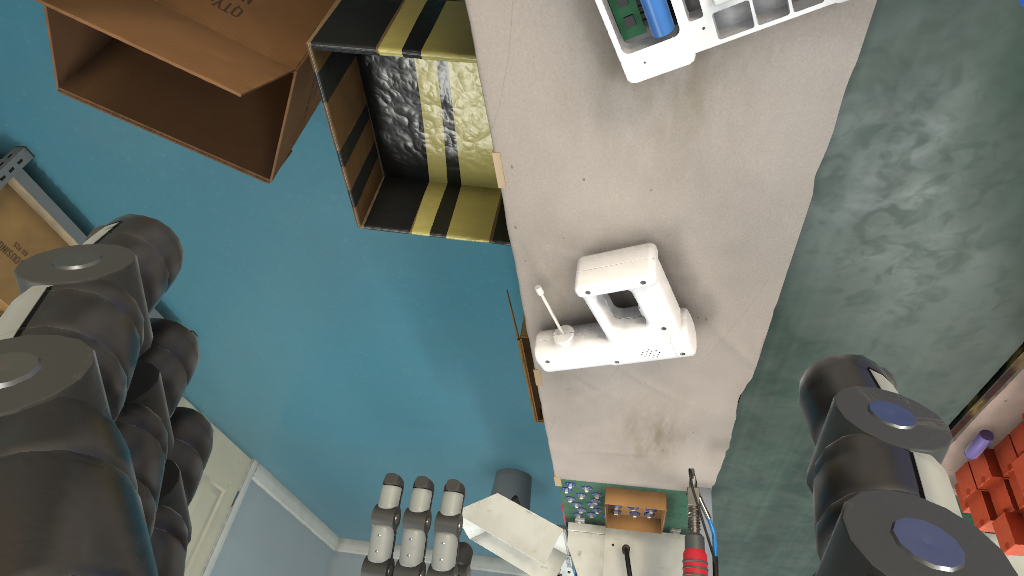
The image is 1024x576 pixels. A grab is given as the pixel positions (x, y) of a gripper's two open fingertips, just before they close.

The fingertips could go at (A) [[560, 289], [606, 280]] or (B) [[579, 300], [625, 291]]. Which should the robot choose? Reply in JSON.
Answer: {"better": "B", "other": "off_balance"}

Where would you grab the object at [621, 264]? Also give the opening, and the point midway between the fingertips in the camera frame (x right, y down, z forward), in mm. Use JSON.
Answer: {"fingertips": [[581, 299], [625, 295]], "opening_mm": 57, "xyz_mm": [114, 12, 754]}

